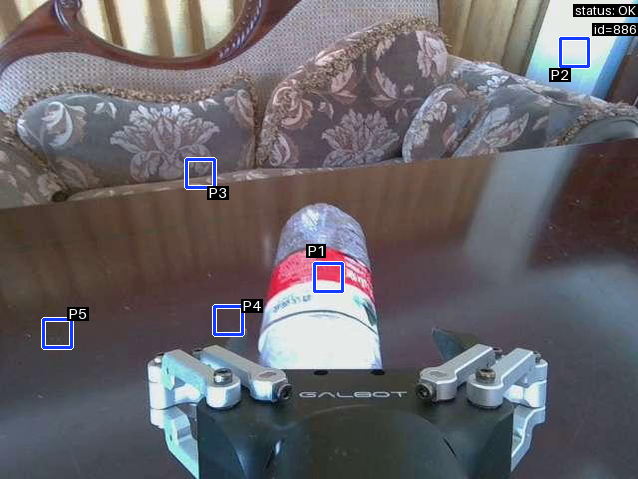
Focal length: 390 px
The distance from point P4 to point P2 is 2.3 m.
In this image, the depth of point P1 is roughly 0.2 m.
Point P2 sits 1.9 m from the camera.
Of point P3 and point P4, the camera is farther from point P3.
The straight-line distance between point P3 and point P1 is 1.2 m.
